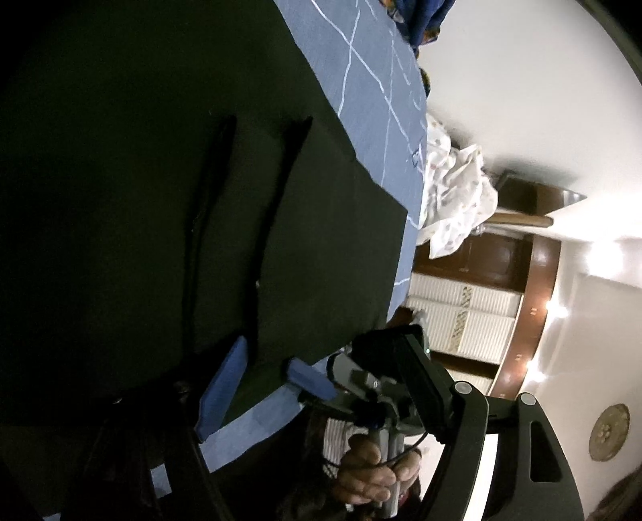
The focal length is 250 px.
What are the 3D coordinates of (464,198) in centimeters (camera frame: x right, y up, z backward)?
(60.4, 30.6, -88.7)

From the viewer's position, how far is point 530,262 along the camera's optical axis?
2978mm

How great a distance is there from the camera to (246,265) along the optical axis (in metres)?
0.106

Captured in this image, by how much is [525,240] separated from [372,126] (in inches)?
173.49

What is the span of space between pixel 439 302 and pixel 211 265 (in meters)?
4.160

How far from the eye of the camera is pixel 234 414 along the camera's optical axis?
0.116 metres

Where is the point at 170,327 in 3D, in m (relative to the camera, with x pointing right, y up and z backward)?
(-0.056, -0.021, -0.078)

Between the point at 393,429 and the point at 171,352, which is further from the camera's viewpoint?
the point at 393,429

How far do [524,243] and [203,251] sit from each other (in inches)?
180.12

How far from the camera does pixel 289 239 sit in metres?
0.126

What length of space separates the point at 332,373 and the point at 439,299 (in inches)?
160.37

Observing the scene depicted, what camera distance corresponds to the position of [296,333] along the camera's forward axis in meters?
0.156

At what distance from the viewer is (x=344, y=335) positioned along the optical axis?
9.16 inches

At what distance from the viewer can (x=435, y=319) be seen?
12.323ft

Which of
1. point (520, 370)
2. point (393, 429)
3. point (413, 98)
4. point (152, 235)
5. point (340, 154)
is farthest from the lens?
point (520, 370)

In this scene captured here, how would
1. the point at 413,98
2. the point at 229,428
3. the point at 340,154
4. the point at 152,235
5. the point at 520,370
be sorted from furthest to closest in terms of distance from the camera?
the point at 520,370, the point at 413,98, the point at 340,154, the point at 229,428, the point at 152,235

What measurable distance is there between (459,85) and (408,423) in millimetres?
898

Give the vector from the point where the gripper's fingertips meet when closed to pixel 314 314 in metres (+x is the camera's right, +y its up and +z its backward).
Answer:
(-0.005, 0.004, -0.041)

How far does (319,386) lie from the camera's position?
168 millimetres

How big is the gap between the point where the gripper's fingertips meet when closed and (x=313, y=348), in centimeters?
5.9

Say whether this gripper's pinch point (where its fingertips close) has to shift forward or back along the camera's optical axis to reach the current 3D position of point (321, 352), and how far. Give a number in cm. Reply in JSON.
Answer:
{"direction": "forward", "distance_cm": 6.8}

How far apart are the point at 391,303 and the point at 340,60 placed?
40.2 centimetres

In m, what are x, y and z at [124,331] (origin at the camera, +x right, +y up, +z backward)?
(-0.065, -0.020, -0.060)

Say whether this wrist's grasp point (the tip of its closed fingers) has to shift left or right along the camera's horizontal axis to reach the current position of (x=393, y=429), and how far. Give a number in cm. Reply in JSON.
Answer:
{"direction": "right", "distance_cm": 6.5}

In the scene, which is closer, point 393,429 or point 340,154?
point 340,154

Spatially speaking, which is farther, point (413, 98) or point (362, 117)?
point (413, 98)

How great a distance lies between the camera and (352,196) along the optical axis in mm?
181
